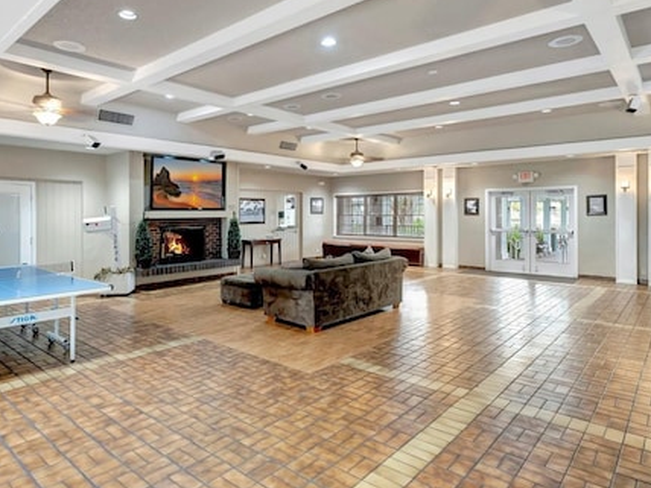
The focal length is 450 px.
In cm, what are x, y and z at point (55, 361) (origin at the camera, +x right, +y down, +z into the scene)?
(-272, 117, 432)

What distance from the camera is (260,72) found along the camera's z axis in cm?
536

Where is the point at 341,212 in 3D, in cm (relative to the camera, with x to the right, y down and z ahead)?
(47, -105, 1445)

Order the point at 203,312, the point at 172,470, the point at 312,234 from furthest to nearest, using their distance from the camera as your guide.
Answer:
the point at 312,234 > the point at 203,312 > the point at 172,470

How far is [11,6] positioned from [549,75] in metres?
5.42

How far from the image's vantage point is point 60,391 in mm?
3606

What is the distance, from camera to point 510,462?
9.15 feet

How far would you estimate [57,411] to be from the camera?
3.25 m

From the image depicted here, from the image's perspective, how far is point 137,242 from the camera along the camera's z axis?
26.5 feet

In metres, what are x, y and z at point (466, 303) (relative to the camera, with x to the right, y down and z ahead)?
(2.24, 0.95, 7.45)

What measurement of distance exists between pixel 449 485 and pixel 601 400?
192 cm

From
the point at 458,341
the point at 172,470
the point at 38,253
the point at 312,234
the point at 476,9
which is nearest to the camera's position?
the point at 172,470

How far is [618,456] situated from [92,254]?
27.6 ft

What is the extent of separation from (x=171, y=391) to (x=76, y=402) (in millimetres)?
720

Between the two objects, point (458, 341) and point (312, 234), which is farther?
point (312, 234)

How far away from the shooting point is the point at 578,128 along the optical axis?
9.05m

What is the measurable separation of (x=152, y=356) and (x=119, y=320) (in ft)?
5.99

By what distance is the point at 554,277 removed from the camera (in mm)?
10465

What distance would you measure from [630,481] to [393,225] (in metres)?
10.9

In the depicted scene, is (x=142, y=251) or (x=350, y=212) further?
(x=350, y=212)

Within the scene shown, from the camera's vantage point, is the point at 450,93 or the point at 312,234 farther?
the point at 312,234

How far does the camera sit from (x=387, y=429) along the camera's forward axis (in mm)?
3138

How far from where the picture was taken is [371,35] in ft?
14.3
